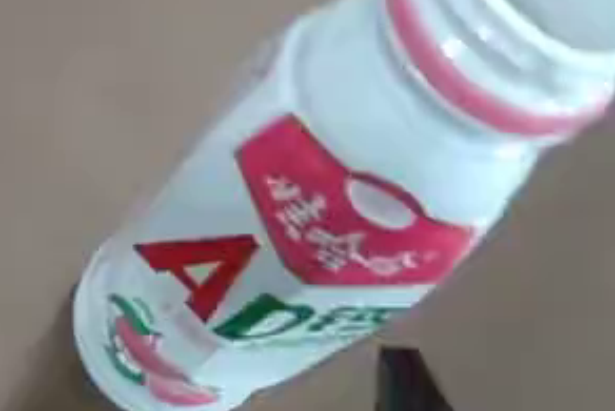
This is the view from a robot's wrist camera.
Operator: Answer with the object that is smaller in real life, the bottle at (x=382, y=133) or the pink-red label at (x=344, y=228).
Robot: the pink-red label
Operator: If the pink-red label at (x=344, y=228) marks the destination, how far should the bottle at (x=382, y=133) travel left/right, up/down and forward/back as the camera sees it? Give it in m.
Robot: left: 0.004 metres, then down: 0.018 metres, then forward: 0.011 metres
